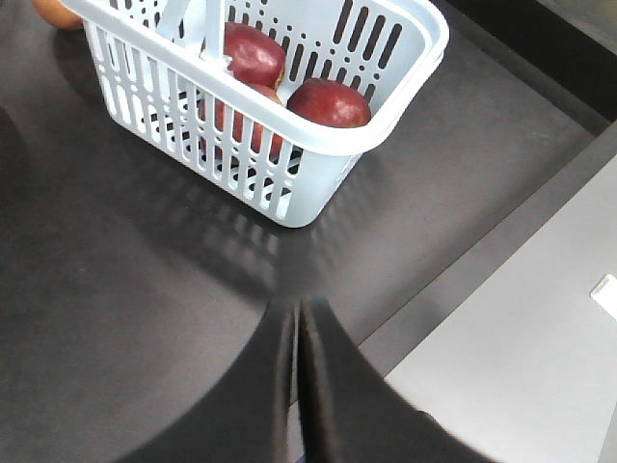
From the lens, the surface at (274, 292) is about 0.383 m away.
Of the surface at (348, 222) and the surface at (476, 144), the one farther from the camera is the surface at (476, 144).
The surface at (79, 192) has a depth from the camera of 0.397 m.
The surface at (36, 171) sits 0.400 m from the camera.
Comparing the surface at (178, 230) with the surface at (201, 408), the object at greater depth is the surface at (178, 230).
